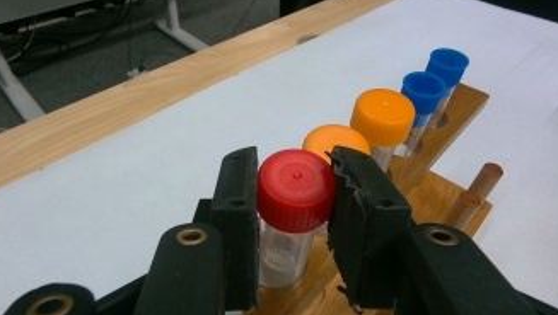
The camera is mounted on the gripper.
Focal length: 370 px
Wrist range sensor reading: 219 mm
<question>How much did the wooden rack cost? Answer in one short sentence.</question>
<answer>I can't tell its price from the photo.</answer>
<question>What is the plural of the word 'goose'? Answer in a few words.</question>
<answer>The plural is 'geese'.</answer>
<question>Is the red screw cap at (294, 191) less than 5 cm from the camera? Yes or no?</question>
<answer>No.</answer>
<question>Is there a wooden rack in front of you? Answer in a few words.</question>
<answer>Yes, there is.</answer>
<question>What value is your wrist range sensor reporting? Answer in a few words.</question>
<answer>219 mm</answer>
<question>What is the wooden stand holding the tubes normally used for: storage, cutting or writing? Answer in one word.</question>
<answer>Storage</answer>
